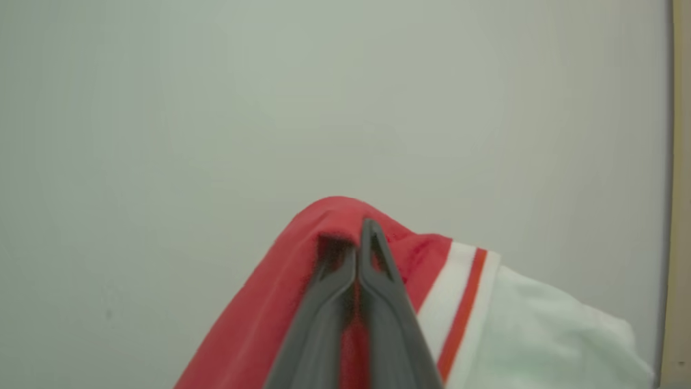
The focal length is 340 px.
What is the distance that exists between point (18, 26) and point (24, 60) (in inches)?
1.80

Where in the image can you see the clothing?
(246, 352)

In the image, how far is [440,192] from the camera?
0.582 metres

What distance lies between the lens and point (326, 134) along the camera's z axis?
53.7 centimetres

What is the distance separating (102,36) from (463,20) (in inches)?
21.98

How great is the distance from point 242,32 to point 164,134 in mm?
188

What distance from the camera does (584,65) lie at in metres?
0.617

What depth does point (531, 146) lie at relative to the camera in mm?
597

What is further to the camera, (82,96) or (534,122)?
(534,122)

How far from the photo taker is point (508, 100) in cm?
58.8

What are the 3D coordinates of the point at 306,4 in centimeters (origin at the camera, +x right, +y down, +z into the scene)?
(-6.0, -29.7, 53.2)

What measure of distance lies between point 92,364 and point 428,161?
23.06 inches

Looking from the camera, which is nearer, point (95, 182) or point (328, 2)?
point (95, 182)

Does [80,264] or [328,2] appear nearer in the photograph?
[80,264]

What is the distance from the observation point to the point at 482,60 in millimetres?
588

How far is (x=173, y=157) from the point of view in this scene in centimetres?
48.2

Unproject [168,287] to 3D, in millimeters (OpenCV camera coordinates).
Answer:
(-251, 133, 477)

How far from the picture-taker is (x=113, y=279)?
0.460m
